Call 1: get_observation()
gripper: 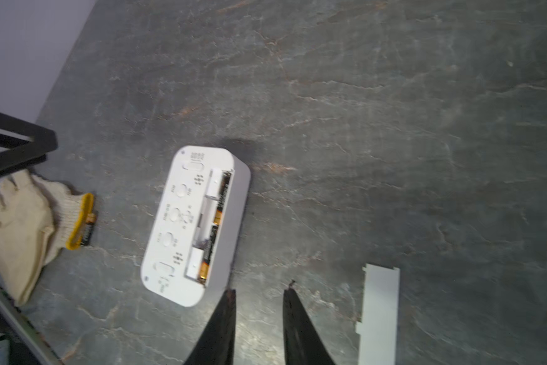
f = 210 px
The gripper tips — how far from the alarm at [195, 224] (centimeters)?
12
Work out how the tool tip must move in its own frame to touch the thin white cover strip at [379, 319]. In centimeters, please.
10 right, then 8 down, then 4 forward
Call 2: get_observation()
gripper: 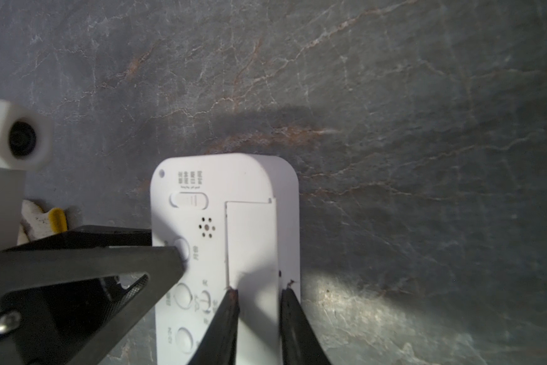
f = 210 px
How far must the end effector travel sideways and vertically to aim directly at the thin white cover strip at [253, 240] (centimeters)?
0 left, then 3 up
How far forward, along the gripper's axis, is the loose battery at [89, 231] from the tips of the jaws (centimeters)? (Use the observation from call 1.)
18
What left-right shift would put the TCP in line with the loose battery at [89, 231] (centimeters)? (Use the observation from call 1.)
25 left
